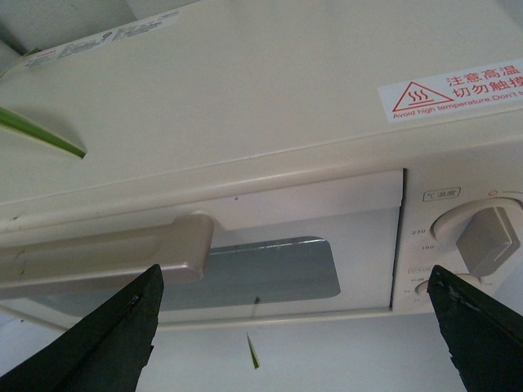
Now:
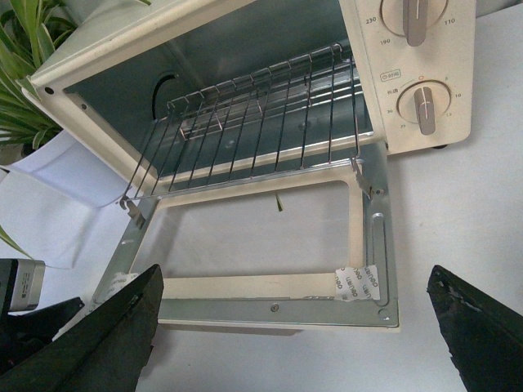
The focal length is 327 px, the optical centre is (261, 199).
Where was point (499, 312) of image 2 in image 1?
on the gripper
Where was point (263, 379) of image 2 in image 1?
out of view
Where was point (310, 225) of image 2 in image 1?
out of view
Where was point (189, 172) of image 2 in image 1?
hidden
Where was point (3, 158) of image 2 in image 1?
out of view
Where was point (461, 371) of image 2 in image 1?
on the gripper
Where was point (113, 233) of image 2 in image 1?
hidden
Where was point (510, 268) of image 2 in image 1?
out of view
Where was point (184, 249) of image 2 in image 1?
out of view
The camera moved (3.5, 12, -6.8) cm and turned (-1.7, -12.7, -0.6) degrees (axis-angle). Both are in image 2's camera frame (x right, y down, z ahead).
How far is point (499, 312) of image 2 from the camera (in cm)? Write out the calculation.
Match in image 1: it moves with the camera, so can't triangulate
Estimated depth ≈ 7.6 cm
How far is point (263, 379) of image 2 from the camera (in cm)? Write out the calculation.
Match in image 1: out of view, so can't triangulate
Estimated depth ≈ 24.5 cm
